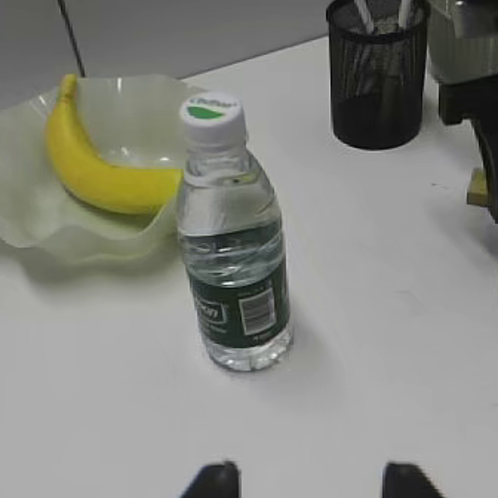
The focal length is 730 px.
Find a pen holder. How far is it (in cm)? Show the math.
Position in the image: (377, 73)
Edge pixels: (329, 71), (424, 71)
Apparent size = 424 − 329 = 95 px
Actual size ≈ 7.5 cm
Depth = focal length × actual size / apparent size = 730 × 7.5 / 95 = 57.6 cm
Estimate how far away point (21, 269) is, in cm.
53.9
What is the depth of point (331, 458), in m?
0.41
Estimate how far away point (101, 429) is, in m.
0.43
